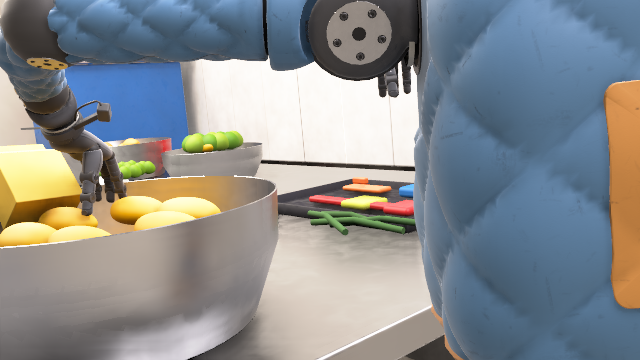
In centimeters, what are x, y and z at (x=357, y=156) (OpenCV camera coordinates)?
(17.3, -10.8, 273.3)

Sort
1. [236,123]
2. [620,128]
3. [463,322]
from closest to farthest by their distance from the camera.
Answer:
[620,128]
[463,322]
[236,123]

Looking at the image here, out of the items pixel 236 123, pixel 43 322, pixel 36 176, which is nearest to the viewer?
pixel 43 322

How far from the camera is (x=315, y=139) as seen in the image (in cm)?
293.5

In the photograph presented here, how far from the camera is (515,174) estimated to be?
0.419 m

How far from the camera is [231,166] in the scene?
2.484m

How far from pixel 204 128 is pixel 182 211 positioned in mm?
2822

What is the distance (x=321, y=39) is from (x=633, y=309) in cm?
34.1

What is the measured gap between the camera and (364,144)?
8.816 ft

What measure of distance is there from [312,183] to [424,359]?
864 millimetres

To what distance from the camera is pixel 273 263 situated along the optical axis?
48.75 inches

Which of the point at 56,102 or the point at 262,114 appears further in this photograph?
the point at 262,114

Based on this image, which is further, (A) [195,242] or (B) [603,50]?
(A) [195,242]

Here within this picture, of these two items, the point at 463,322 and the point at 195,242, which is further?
the point at 195,242

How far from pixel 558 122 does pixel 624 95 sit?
0.044 metres

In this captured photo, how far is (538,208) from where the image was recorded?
0.411 m

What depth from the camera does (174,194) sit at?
1192mm

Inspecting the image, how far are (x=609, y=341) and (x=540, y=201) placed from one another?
0.109 meters

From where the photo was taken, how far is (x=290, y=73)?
9.833ft

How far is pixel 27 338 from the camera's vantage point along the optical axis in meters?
0.710

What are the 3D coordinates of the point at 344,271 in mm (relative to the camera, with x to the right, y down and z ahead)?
(47, 176, 1140)

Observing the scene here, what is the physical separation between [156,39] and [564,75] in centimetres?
37.6

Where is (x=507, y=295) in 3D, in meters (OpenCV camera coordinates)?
(0.136, 0.084, 0.431)
